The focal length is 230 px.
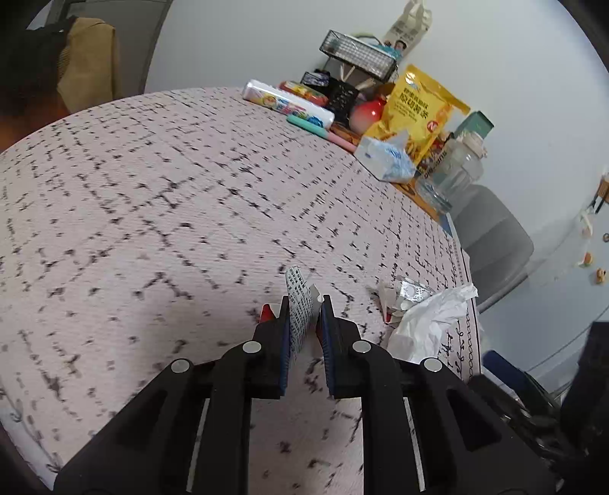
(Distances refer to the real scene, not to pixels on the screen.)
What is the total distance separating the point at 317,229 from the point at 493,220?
2.704ft

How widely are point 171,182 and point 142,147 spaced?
0.244ft

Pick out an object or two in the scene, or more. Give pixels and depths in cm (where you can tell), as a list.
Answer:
- crumpled white tissue (430, 324): 16.0 cm
- wire basket (360, 59)
- torn silver foil wrapper (409, 293): 18.4 cm

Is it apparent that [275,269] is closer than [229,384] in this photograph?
No

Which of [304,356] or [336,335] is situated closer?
[336,335]

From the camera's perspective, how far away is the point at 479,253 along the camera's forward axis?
0.666 meters

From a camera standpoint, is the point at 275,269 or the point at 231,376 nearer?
the point at 231,376

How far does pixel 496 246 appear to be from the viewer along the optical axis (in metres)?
0.608

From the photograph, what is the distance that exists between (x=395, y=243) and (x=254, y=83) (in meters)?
0.411

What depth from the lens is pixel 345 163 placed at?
0.408m

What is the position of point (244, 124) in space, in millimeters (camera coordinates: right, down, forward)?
(-96, -191, 333)

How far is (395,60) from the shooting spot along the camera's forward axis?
55.1cm

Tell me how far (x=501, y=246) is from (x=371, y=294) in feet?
2.361

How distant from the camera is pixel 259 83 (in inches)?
15.58

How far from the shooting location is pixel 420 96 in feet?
1.584

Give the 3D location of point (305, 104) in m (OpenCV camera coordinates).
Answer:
(0.003, -0.294, 0.432)

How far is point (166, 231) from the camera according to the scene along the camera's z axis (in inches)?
5.99

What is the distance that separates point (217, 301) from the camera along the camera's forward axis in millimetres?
140
